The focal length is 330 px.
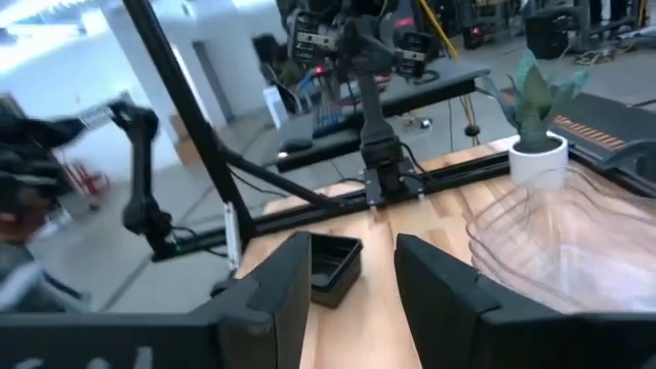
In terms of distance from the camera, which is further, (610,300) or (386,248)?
(386,248)

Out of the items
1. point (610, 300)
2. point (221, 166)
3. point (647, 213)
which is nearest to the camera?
point (610, 300)

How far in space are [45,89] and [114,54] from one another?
1.123 metres

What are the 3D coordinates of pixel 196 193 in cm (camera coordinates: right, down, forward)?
(-167.3, 7.2, 429.9)

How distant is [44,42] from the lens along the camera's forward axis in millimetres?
4810

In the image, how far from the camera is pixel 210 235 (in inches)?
34.67

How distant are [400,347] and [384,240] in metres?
0.242

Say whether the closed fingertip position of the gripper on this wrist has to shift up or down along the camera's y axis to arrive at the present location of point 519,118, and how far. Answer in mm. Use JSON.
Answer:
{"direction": "up", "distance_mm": 145}

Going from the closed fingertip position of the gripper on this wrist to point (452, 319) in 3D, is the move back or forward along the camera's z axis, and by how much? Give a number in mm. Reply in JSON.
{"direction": "back", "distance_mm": 40}

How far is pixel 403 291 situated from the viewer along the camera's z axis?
9.7cm

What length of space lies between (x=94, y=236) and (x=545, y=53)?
676.6cm

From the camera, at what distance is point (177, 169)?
18.796 ft

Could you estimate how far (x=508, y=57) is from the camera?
5281 mm

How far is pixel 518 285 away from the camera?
1.491ft

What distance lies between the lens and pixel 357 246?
0.542 meters

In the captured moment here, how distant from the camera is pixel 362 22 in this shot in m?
0.419

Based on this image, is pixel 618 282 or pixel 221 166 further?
pixel 221 166

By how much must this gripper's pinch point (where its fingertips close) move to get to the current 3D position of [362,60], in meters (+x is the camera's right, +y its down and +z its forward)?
(0.038, -0.183, 0.323)

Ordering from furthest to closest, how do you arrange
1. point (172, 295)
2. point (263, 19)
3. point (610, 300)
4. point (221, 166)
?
point (263, 19)
point (172, 295)
point (221, 166)
point (610, 300)

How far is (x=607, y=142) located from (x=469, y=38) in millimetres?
4698

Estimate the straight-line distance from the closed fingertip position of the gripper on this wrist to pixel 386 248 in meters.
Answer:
0.530

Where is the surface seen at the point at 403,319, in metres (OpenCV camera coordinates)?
(0.110, 0.185, 0.466)

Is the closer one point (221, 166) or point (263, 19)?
point (221, 166)

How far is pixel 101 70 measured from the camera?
529.2 cm

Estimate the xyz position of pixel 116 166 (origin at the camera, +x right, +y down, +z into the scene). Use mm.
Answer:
(-3684, -371, 5810)

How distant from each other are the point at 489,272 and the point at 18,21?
6663 mm

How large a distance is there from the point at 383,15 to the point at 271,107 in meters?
3.500
